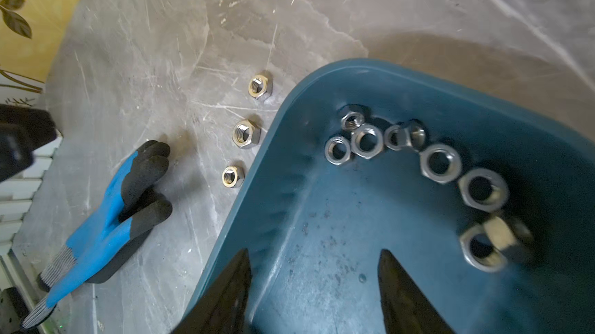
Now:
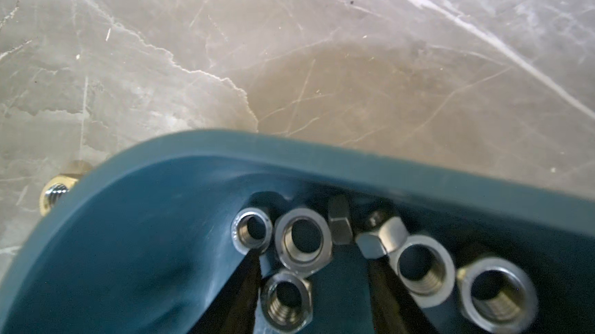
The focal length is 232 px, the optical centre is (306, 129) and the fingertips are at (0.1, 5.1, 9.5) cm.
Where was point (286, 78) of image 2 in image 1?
[396, 47]
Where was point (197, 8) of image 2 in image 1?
out of view
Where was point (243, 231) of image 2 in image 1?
[351, 125]
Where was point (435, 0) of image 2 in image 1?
[522, 12]
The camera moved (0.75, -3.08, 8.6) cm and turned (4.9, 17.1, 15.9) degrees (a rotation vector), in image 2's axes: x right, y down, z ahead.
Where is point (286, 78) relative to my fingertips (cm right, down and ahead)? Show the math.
In image 1: (396, 47)
Lens distortion: small, but non-square pixels can throw off triangulation
Depth by eye ≈ 12.1 cm
Right of the camera ≈ -1.0 cm
Down from the camera ≈ -2.5 cm
From the fingertips = (right, down, depth) − fingertips = (-1.0, -2.5, 12.1) − (0.1, 5.1, 9.5) = (-1.1, -7.6, 2.6) cm
Would closing now pinch that exact spot? no
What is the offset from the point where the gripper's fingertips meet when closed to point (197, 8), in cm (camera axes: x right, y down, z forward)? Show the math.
In image 1: out of view, so can't triangulate
Depth by eye ≈ 13.6 cm
Right of the camera ≈ -6.4 cm
Down from the camera ≈ -6.7 cm
From the fingertips = (right, down, depth) − fingertips = (-6.4, -6.7, 13.6) − (0.1, 5.1, 9.5) = (-6.5, -11.8, 4.1) cm
Would closing now pinch that exact spot? no
